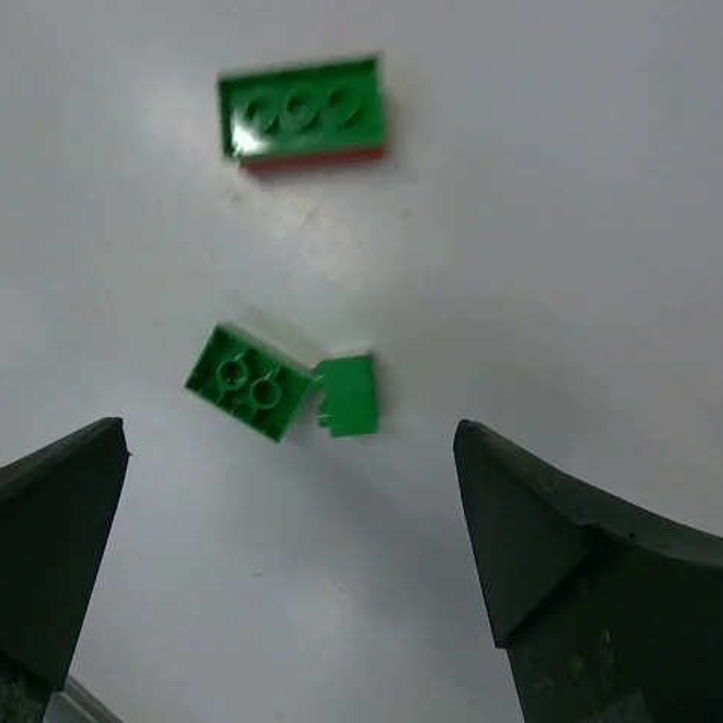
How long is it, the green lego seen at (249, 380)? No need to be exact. 48mm
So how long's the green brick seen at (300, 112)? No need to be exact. 63mm
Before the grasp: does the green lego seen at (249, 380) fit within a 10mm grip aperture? No
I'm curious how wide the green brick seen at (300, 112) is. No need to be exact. 33mm
